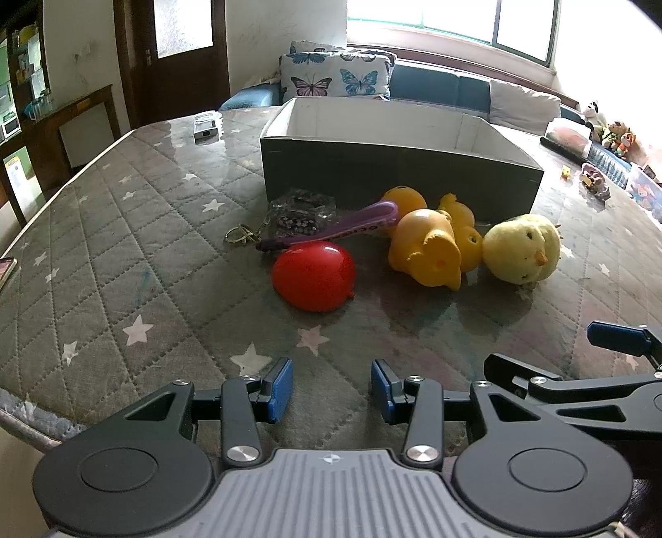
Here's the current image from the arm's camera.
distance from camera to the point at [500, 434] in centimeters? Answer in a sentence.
The camera sees the point at [500, 434] at a depth of 6.2 cm.

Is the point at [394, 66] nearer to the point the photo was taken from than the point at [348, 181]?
No

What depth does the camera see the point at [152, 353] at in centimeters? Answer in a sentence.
The camera sees the point at [152, 353] at a depth of 17.5 cm.

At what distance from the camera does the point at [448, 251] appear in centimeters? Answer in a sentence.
The depth of the point at [448, 251] is 19.2 cm.

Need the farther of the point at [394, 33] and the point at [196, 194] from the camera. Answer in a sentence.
Seen from the camera, of the point at [394, 33] and the point at [196, 194] the further one is the point at [394, 33].

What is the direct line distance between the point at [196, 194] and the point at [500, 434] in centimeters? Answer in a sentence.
From the point at [196, 194] to the point at [500, 434] it is 34.4 cm.

